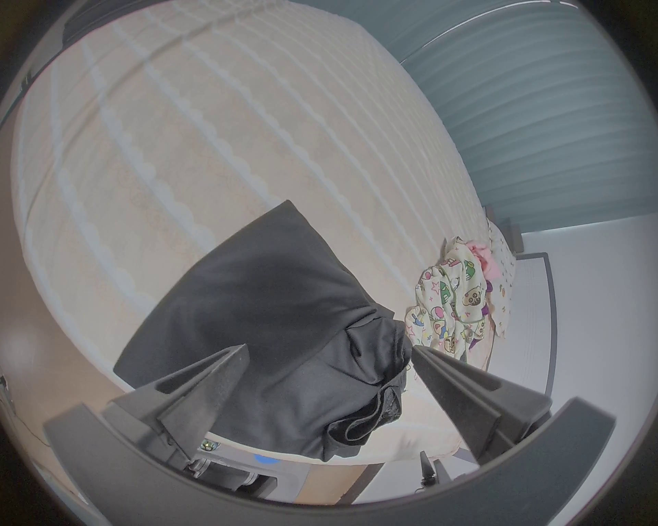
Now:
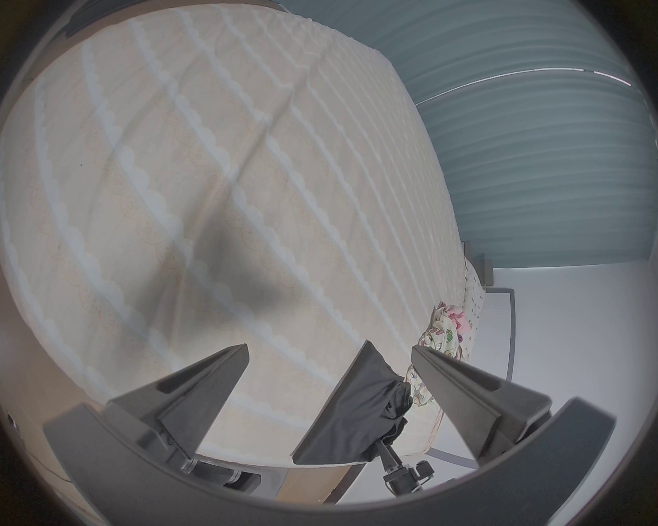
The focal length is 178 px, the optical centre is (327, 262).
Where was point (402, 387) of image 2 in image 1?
[389, 327]
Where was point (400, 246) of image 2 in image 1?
[357, 125]
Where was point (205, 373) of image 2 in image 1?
on the gripper
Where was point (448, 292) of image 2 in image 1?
[466, 237]
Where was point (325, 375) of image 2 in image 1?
[186, 218]
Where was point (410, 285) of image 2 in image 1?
[386, 177]
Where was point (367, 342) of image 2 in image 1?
[285, 202]
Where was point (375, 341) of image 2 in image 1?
[309, 214]
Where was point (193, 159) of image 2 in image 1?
out of view
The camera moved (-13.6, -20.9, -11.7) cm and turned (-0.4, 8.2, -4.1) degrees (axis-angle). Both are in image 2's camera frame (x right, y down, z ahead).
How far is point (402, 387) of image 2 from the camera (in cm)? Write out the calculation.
Same point in image 1: (389, 327)
Lens distortion: too large to triangulate
Depth by eye: about 36.4 cm
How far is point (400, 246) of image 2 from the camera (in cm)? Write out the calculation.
Same point in image 1: (357, 125)
Lens distortion: too large to triangulate
Depth by eye: about 39.4 cm
